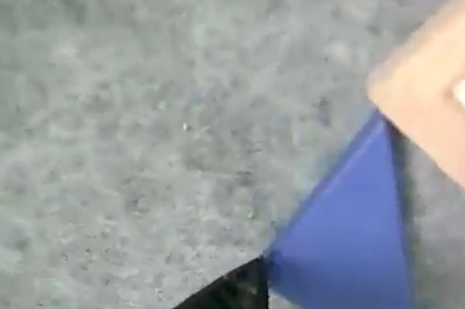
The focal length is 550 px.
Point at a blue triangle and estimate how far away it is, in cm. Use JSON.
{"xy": [357, 247], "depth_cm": 11.8}
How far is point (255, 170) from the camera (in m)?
0.12
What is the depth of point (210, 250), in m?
0.13
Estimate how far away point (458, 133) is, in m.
0.10
